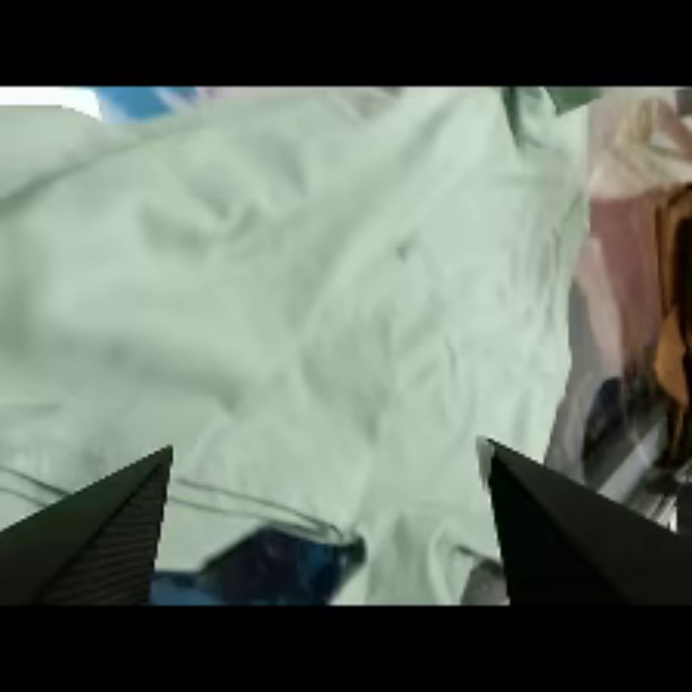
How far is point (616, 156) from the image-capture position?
2.395 ft

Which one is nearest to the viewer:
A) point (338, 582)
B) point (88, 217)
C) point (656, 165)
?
point (88, 217)

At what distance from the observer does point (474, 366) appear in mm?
537

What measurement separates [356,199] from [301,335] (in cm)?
9.0

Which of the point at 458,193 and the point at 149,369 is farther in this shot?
the point at 458,193

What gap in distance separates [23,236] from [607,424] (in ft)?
2.049

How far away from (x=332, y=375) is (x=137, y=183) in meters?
0.157

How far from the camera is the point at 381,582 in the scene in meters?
0.458

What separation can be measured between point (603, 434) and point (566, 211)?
0.777ft

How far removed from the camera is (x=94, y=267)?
0.994ft

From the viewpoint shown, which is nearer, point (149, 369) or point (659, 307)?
point (149, 369)

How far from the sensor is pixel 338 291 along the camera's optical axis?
418 mm

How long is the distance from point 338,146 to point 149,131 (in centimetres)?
12.6

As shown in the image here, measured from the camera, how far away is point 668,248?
2.759 ft

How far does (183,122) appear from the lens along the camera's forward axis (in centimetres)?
33.4

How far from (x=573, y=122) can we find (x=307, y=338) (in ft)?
1.282

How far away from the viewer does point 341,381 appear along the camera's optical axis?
42.4cm

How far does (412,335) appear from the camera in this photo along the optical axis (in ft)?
1.560

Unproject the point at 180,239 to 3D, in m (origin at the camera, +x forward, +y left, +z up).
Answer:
(0.335, 0.064, 0.054)

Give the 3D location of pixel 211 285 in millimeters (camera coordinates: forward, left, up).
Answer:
(349, 52, 34)

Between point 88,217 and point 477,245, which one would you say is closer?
point 88,217

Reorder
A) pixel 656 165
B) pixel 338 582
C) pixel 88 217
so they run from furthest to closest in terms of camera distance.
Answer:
pixel 656 165 > pixel 338 582 > pixel 88 217

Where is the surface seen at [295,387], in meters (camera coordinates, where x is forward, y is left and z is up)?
(0.396, 0.015, -0.016)
